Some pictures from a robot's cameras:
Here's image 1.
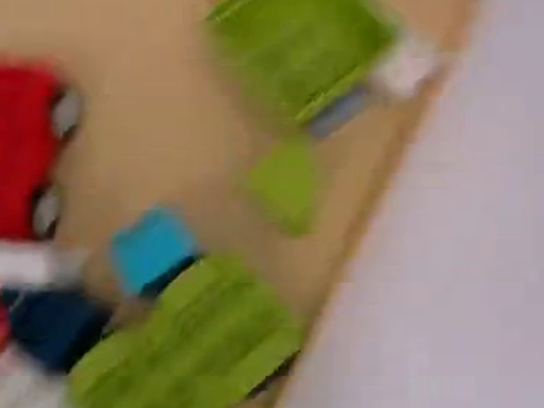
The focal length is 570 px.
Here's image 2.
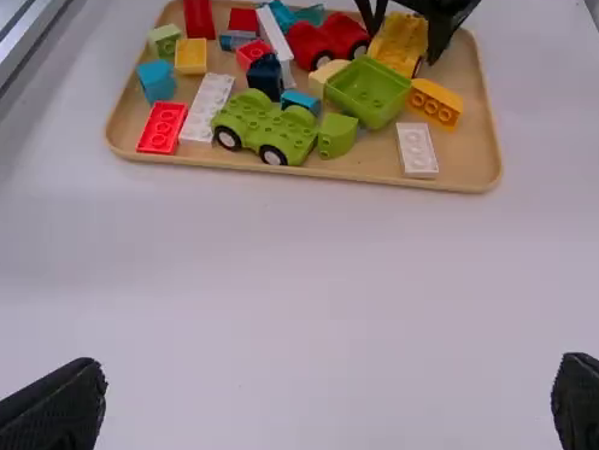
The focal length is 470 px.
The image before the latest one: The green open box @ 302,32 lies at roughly 26.7 cm from the camera.
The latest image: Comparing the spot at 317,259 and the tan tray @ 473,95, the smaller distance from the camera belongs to the spot at 317,259.
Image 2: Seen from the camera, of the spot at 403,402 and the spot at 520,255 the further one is the spot at 520,255.
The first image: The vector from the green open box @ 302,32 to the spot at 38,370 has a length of 19.3 cm.
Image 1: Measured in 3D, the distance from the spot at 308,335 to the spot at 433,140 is 11.4 cm.
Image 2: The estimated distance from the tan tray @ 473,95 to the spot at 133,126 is 36.0 cm.
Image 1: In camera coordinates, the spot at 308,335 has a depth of 25.5 cm.
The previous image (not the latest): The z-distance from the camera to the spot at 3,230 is 25.1 cm.
